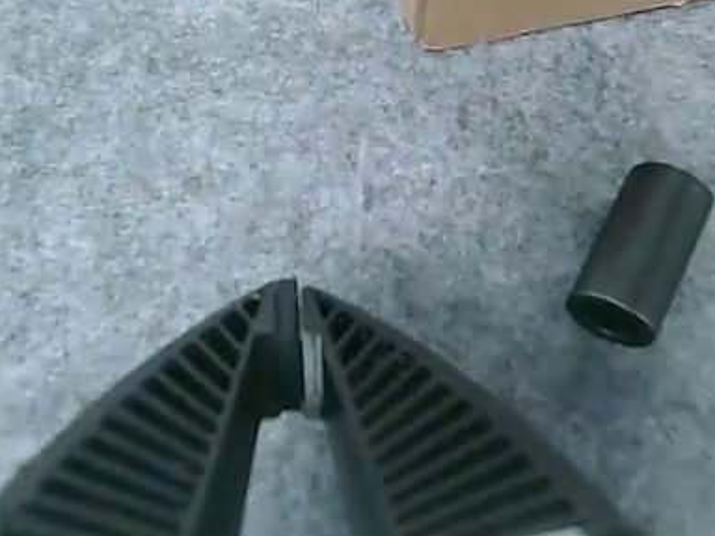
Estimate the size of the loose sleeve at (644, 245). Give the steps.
True span: about 3.8 cm
Opposite edges: (602, 338), (681, 167)
Apparent span = sqrt((681 - 602)^2 + (338 - 167)^2) = 188 px
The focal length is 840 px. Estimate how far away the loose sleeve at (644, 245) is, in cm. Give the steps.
Distance = focal length * true span / apparent span = 840 * 3.8 / 188 = 17.0 cm
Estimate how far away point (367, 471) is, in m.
0.092
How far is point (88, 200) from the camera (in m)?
0.184
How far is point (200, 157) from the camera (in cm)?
18.9
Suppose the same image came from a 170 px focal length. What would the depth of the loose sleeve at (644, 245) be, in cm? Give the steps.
Distance = focal length * true span / apparent span = 170 * 3.8 / 188 = 3.4 cm
